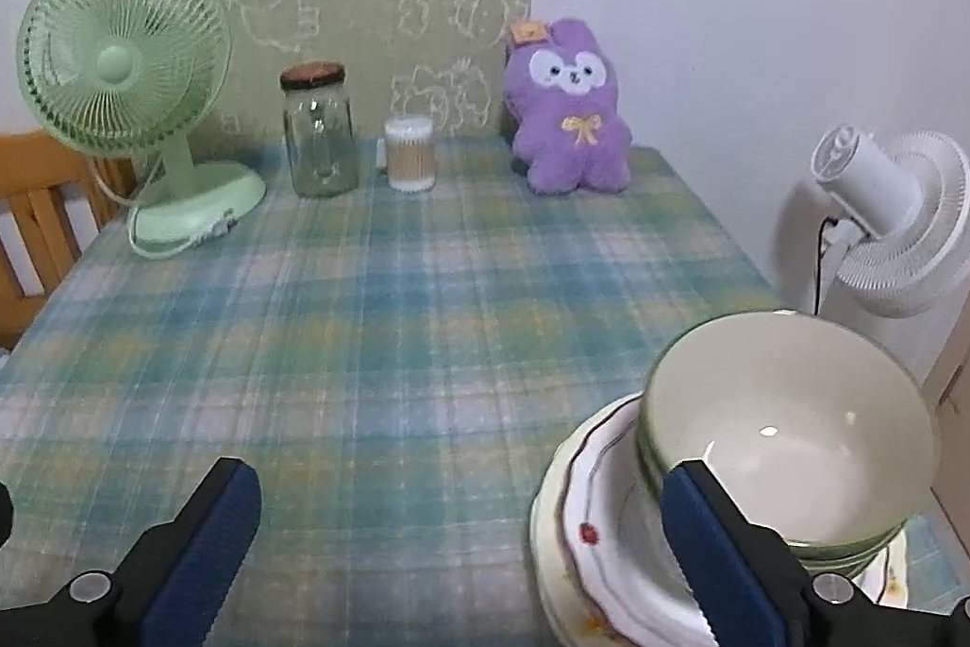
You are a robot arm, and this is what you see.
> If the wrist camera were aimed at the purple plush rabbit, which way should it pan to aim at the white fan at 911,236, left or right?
right
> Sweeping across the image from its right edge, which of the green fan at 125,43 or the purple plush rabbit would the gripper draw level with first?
the purple plush rabbit
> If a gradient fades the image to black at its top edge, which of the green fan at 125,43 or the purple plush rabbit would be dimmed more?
the green fan
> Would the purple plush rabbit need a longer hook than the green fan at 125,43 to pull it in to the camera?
yes
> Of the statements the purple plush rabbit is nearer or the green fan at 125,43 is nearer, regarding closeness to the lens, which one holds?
the green fan is nearer
